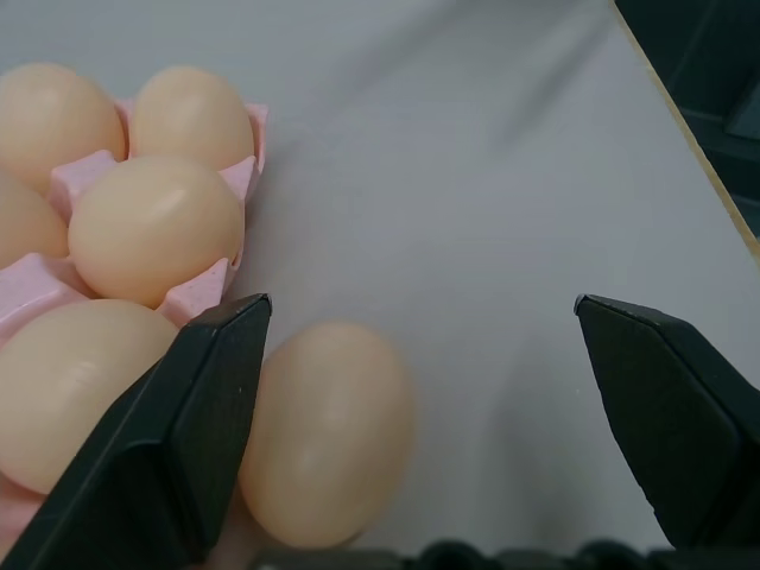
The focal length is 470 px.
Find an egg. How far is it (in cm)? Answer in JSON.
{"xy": [330, 438], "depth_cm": 8.0}
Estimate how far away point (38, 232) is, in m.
0.114
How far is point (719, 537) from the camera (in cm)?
6.2
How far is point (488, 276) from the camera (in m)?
0.135
